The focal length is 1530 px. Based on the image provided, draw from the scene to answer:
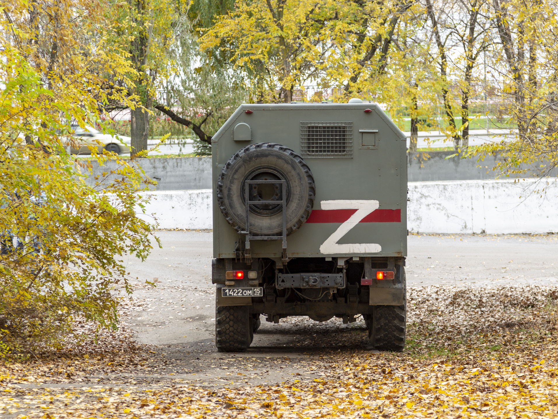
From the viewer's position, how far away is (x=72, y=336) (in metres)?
23.1

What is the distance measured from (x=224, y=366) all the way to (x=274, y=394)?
3.29 m

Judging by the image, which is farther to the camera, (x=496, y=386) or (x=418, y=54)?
(x=418, y=54)

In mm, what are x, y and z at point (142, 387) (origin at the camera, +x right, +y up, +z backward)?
(-1351, -1751, -15133)

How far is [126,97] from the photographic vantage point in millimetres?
22668

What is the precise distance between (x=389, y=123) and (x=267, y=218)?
6.47 ft

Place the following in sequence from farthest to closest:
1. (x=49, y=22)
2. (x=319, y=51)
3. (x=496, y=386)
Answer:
(x=319, y=51), (x=49, y=22), (x=496, y=386)

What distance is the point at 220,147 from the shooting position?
18.6 metres

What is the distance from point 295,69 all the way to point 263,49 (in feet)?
3.19

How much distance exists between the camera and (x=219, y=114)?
52570mm

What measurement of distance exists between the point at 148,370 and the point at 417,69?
2034 cm

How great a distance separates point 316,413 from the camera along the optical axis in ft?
43.6

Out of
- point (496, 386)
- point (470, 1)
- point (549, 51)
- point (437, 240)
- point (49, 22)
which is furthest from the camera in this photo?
point (437, 240)

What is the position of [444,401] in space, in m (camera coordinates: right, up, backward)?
(1.51, -1.75, -13.94)

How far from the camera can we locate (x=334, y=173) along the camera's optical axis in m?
18.6

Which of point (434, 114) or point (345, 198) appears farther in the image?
point (434, 114)

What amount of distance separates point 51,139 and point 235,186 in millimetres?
2314

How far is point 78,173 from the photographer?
763 inches

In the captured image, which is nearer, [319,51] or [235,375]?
[235,375]

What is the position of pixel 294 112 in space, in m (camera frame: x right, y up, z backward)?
(0.18, 1.18, -18.65)

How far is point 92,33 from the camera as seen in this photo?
125 ft

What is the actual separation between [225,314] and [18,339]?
2.66 meters

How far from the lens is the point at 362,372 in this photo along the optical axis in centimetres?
1710
